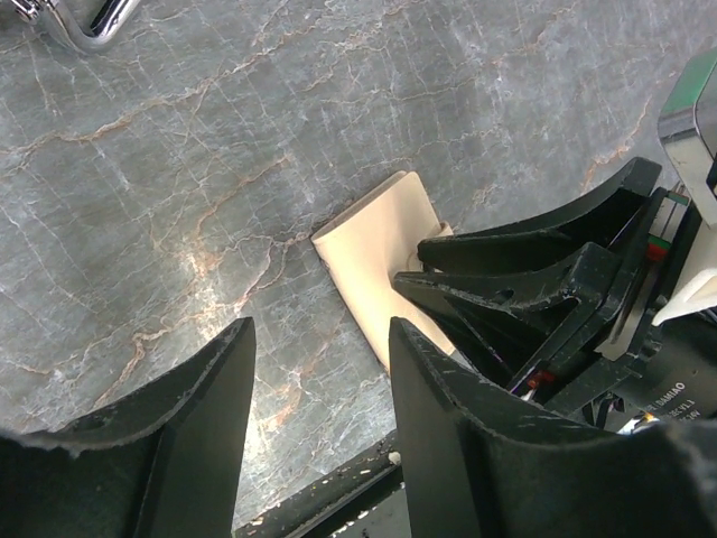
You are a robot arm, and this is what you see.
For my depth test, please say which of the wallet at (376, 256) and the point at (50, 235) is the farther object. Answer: The wallet at (376, 256) is the farther one.
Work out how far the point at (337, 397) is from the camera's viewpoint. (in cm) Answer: The depth is 27.2 cm.
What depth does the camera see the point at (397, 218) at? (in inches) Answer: It's 10.8 in away.
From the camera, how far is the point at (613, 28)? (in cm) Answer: Roughly 41.5 cm from the viewpoint.
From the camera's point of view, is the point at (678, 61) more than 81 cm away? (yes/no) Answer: no
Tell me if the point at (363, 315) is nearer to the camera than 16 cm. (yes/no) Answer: no
